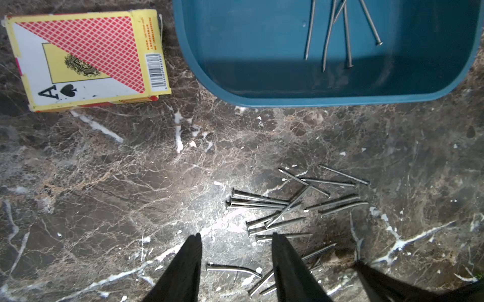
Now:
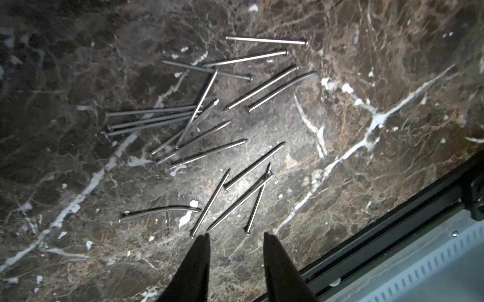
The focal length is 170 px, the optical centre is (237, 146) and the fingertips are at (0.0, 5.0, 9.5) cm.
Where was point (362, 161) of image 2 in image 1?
[381, 271]
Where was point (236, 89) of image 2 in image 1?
[316, 198]
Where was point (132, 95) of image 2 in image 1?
[251, 184]
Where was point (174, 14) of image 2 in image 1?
[296, 144]
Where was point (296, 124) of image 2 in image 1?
[345, 232]
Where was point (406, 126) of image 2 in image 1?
[416, 254]
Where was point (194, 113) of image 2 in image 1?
[286, 208]
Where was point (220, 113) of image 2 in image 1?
[301, 211]
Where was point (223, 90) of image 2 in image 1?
[308, 196]
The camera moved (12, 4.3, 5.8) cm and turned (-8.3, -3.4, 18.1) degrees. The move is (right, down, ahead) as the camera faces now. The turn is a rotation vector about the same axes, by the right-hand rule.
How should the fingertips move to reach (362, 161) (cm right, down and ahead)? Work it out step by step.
Same point in image 1: (381, 271)
Lens distortion: small
Corrected for the turn = (381, 271) rotated by (8.3, 3.4, -18.1) degrees = (416, 193)
Shift in x = 416 − 362 = 54 px
Pixels from centre = 416 − 237 = 179 px
Depth = (focal length × move right − pixels from centre × move ahead) ÷ shift = (170 × 12 − 179 × 5.8) ÷ 54 = (2040 − 1038.2) ÷ 54 = 1001.8 ÷ 54 = 18.6 cm
Right of the camera = (x − centre x) × depth ÷ focal length = (362 − 237) × 18.6 ÷ 170 = 13.7 cm
Down from the camera = (y − centre y) × depth ÷ focal length = (161 − 146) × 18.6 ÷ 170 = 1.6 cm
From the fingertips = (right, down, depth) − fingertips = (13.7, 1.6, 18.6) − (0.0, 5.0, 9.5) = (13.7, -3.4, 9.1) cm
Would closing now pinch that exact spot? no
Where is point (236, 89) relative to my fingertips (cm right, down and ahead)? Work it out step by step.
Same point in image 1: (316, 198)
Lens distortion: small
Corrected for the turn = (316, 198) rotated by (8.3, 3.4, -18.1) degrees = (335, 145)
Shift in x = 335 − 236 = 99 px
Pixels from centre = 335 − 237 = 98 px
Depth = (focal length × move right − pixels from centre × move ahead) ÷ shift = (170 × 12 − 98 × 5.8) ÷ 99 = (2040 − 568.4) ÷ 99 = 1471.6 ÷ 99 = 14.9 cm
Right of the camera ≈ -0.1 cm
Down from the camera ≈ -4.7 cm
From the fingertips = (right, down, depth) − fingertips = (-0.1, -4.7, 14.9) − (0.0, 5.0, 9.5) = (-0.1, -9.7, 5.4) cm
Would closing now pinch that exact spot? no
